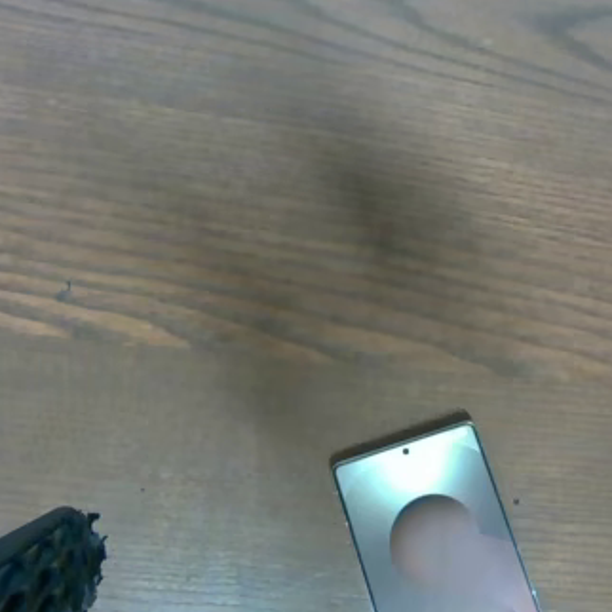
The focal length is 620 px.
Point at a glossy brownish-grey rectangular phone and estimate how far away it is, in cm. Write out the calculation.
Location: (453, 593)
Endpoints: (370, 587), (514, 539)
Apparent span = sqrt((514 - 370)^2 + (587 - 539)^2) = 152 px
Physical span ≈ 7.4 cm
Depth = focal length * physical span / apparent span = 620 * 7.4 / 152 = 30.2 cm
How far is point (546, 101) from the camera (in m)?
0.399
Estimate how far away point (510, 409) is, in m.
0.333
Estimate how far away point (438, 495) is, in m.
0.303
